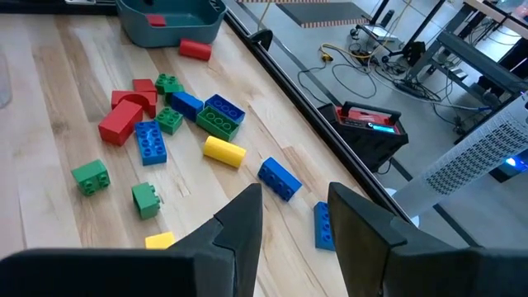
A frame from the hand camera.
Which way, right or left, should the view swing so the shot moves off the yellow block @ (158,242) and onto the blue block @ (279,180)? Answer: right
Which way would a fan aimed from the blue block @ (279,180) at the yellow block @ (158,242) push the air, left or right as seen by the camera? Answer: left
